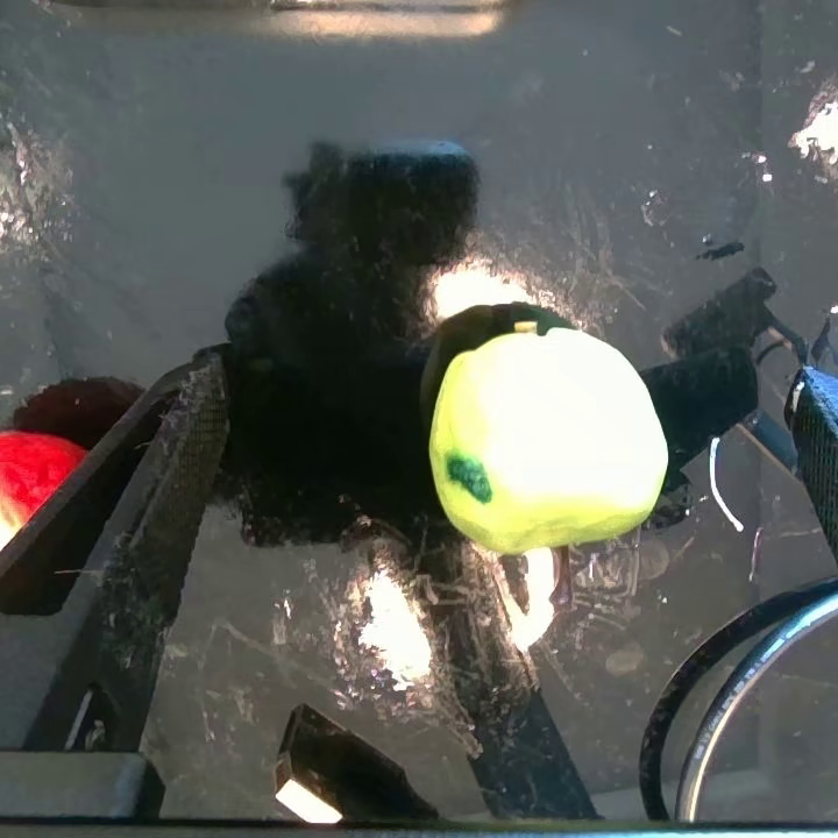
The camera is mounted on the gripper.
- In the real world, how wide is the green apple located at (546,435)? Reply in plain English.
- Width-wise, the green apple located at (546,435) comes in at 3.2 cm.
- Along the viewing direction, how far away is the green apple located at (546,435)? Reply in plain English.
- The green apple located at (546,435) is at a depth of 9.8 cm.
